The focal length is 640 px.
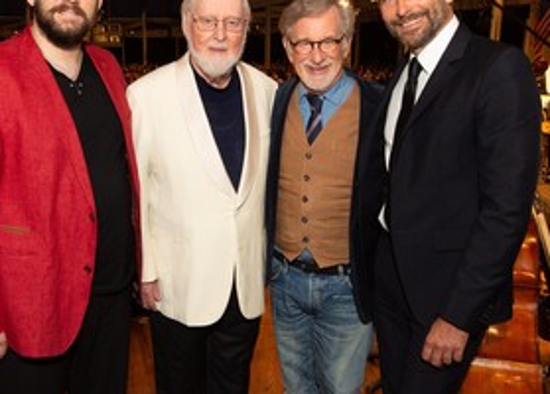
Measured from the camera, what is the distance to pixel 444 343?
5.68ft

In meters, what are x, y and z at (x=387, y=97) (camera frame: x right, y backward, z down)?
(0.33, -1.96, -0.29)

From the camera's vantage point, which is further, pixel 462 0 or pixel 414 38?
pixel 462 0

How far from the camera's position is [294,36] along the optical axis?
2.12m

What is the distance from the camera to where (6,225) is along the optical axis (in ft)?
5.60

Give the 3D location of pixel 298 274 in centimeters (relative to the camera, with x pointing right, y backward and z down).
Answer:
(8, -224, 27)

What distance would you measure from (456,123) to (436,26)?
29 centimetres

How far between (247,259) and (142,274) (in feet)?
1.15

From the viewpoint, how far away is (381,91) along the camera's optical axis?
2.20m

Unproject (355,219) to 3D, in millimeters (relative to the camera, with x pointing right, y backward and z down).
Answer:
(249, -2032, 74)

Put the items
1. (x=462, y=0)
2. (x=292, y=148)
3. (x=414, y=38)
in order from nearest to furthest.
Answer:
(x=414, y=38) < (x=292, y=148) < (x=462, y=0)

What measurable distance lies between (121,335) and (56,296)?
1.19 feet

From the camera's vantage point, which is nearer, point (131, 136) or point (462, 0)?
point (131, 136)

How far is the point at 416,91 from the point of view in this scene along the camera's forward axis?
1.84 metres

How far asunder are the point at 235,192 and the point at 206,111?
10.9 inches

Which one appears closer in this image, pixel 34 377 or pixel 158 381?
pixel 34 377

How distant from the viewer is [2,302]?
1.74 m

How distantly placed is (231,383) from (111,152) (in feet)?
3.07

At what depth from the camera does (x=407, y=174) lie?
1.79 metres

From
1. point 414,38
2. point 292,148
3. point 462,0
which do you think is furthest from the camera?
point 462,0

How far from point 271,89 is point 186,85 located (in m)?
0.37

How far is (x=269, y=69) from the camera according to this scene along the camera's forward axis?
73.8ft

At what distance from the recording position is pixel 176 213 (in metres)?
2.03
